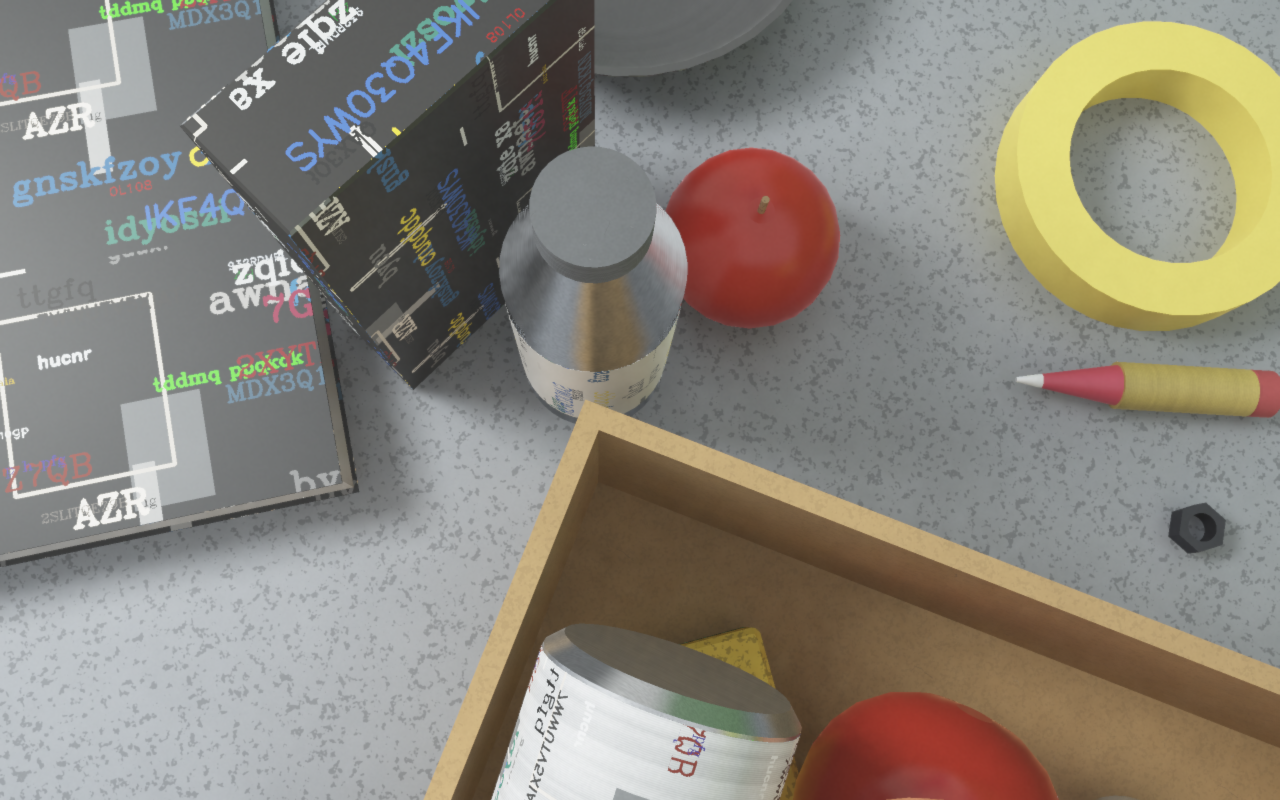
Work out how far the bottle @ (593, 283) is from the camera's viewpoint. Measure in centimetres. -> Approx. 28.6 cm
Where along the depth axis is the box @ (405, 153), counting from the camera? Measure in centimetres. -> Approx. 26.5 cm
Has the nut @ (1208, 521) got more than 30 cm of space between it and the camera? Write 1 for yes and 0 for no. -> 1
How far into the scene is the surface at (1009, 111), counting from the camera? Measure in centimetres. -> Approx. 45.1 cm
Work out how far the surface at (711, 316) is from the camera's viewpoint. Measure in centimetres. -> Approx. 40.2 cm
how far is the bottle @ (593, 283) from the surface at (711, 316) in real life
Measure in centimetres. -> Approx. 12.2 cm
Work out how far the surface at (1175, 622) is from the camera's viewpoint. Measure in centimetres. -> Approx. 41.6 cm
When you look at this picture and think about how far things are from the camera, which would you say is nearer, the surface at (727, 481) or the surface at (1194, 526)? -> The surface at (727, 481)
